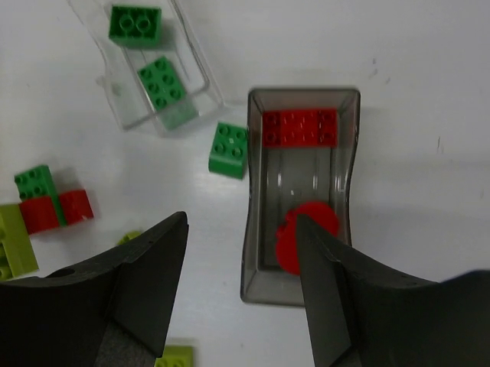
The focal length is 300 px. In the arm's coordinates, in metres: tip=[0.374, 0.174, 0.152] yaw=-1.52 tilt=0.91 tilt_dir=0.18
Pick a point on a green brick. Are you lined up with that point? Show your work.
Green brick: pixel (17, 259)
Spot straight below the gripper: (269, 206)
Offset right in the image ≈ -0.192 m
Offset up in the image ≈ -0.041 m
Image right, in the arm's axes = (cos(yaw), sin(yaw)) = (cos(-1.52), sin(-1.52)) = (0.051, -0.999)
Image up, in the arm's axes = (-sin(yaw), cos(yaw)) = (0.999, 0.051)
Move = offset right × image right + offset up × image up = -0.192 × (0.051, -0.999) + (-0.041) × (0.999, 0.051) = (-0.051, 0.190) m
New position = tip + move = (0.374, 0.174) + (-0.051, 0.190) = (0.323, 0.364) m
Distance to move = √((-0.051)² + 0.190²) = 0.197 m
Lined up (within 0.02 m)? 0.197 ≥ 0.02, so no
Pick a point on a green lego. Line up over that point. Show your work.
Green lego: pixel (228, 151)
Spot straight below the gripper: (269, 206)
Offset right in the image ≈ -0.035 m
Offset up in the image ≈ 0.050 m
Image right, in the arm's axes = (cos(yaw), sin(yaw)) = (cos(-1.52), sin(-1.52)) = (0.051, -0.999)
Image up, in the arm's axes = (-sin(yaw), cos(yaw)) = (0.999, 0.051)
Move = offset right × image right + offset up × image up = -0.035 × (0.051, -0.999) + 0.050 × (0.999, 0.051) = (0.048, 0.038) m
New position = tip + move = (0.374, 0.174) + (0.048, 0.038) = (0.422, 0.212) m
Distance to move = √(0.048² + 0.038²) = 0.061 m
Lined up already (within 0.02 m)? 0.061 ≥ 0.02, so no
